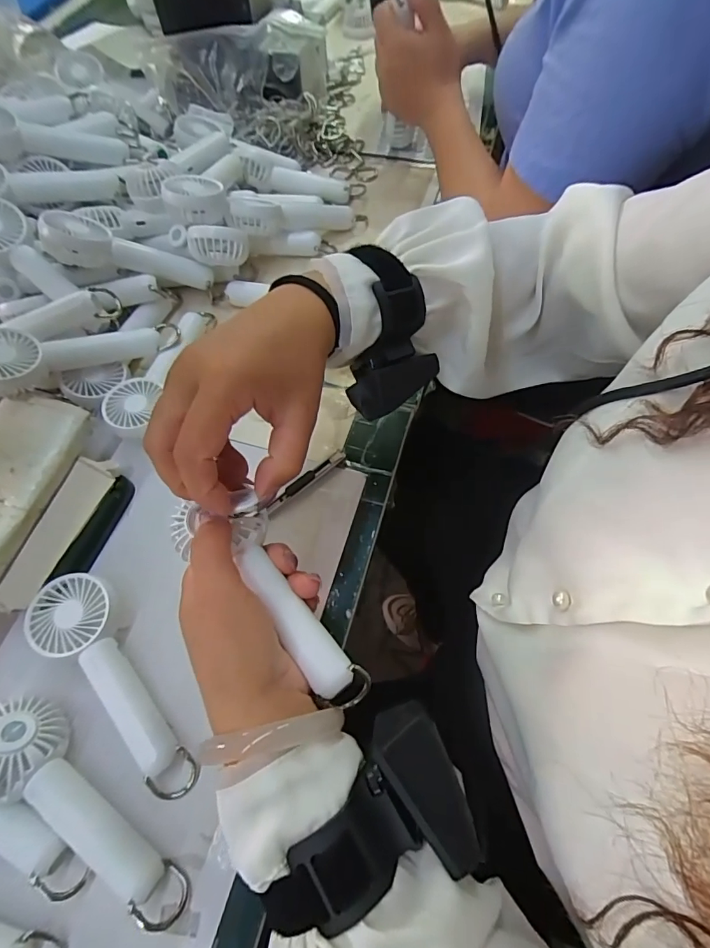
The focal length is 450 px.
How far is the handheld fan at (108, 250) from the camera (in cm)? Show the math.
Endpoints: (37, 230), (213, 283)
Actual span ≈ 17.8 cm
Span in the image = √((213 - 37)² + (283 - 230)²) = 184 px
Depth = focal length × actual span / span in the image = 450 × 17.8 / 184 = 43.5 cm
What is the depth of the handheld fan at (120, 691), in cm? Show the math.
Endpoints: (57, 577), (172, 800)
Actual span ≈ 17.1 cm
Span in the image = √((172 - 57)² + (800 - 577)²) = 251 px
Depth = focal length × actual span / span in the image = 450 × 17.1 / 251 = 30.7 cm
